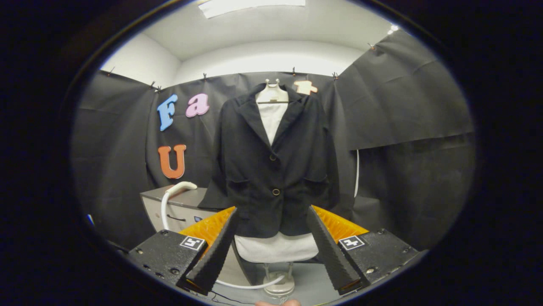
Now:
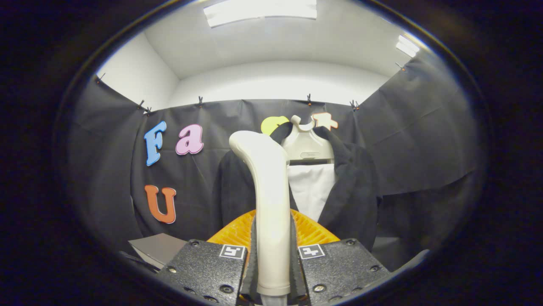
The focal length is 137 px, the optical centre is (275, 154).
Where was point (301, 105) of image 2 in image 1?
[287, 75]
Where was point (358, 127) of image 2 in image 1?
[337, 93]
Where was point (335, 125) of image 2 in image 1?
[314, 90]
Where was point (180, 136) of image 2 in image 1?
[190, 103]
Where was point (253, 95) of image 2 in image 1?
[248, 69]
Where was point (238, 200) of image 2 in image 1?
[232, 122]
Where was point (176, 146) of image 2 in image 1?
[186, 111]
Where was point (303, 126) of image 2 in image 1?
[272, 84]
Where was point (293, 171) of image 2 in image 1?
[262, 106]
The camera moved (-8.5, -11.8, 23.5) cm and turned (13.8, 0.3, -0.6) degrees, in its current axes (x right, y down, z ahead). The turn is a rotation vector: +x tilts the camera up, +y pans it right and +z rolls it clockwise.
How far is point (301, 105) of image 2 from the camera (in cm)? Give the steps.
In image 1: (287, 75)
Lens distortion: too large to triangulate
Depth by eye ≈ 89.5 cm
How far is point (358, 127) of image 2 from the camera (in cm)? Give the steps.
In image 1: (337, 93)
Lens distortion: too large to triangulate
Depth by eye ≈ 85.6 cm
